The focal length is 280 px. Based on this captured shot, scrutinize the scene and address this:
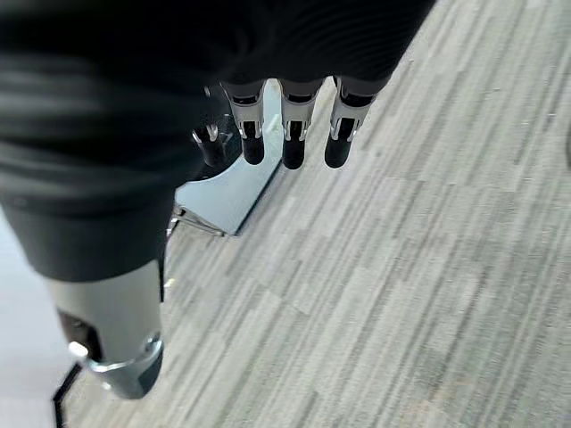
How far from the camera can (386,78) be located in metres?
0.09

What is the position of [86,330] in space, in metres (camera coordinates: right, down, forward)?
(-0.041, 0.023, 0.063)

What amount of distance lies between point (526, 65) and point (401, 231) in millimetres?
534

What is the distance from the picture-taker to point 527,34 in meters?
0.75

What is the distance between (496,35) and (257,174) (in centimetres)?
82.8

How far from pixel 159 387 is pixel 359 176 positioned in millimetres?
1036

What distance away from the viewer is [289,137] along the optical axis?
18.3 cm

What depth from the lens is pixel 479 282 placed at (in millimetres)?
599

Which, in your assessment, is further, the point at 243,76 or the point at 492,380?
the point at 492,380

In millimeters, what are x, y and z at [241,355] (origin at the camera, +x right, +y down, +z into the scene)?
(-97, 403, 889)

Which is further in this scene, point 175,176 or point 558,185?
point 558,185

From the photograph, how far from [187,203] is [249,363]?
1.784 feet

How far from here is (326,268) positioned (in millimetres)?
839

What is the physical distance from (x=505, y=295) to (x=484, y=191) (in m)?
0.25

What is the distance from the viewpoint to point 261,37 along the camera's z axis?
66mm

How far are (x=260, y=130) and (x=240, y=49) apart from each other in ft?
0.34

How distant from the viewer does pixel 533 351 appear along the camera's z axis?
502 millimetres

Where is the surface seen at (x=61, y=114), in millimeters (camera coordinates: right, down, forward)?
(-34, -18, 45)

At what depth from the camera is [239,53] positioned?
0.07 m

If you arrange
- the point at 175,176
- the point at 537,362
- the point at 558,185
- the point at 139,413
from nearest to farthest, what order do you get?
the point at 175,176 < the point at 537,362 < the point at 558,185 < the point at 139,413

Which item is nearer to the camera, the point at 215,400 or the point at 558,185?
the point at 558,185

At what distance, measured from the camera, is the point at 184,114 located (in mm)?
59

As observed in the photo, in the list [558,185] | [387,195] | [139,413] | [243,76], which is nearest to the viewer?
[243,76]
